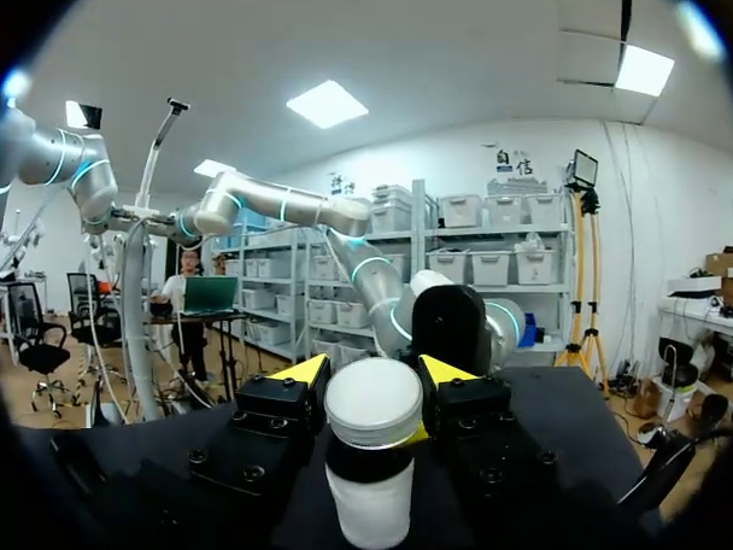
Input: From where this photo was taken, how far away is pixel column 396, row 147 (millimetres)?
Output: 2572
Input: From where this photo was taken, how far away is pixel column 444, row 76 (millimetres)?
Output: 1529
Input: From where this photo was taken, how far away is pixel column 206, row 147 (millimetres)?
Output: 2679
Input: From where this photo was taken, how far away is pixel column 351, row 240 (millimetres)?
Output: 658
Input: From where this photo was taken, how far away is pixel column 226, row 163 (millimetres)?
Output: 3203
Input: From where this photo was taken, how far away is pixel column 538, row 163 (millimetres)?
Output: 1760
